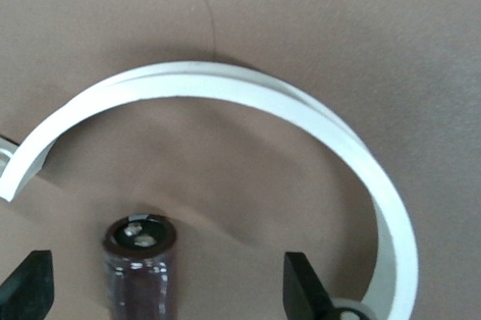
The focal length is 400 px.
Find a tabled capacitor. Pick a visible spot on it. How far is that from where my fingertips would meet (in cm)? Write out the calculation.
Where the fingertips would meet: pixel (168, 274), depth ≈ 16.4 cm
Tabled capacitor: pixel (140, 284), depth ≈ 14.7 cm
Forward = object depth − fingertip depth = 14.7 − 16.4 = -1.7 cm
Right of the fingertips ≈ -0.9 cm
Down from the fingertips ≈ -0.2 cm
Total distance = √(forward² + right² + down²) = √((-1.7)² + (-0.9)² + (-0.2)²) = 1.9 cm
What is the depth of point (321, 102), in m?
0.142
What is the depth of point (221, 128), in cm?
15.1
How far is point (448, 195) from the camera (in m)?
0.148
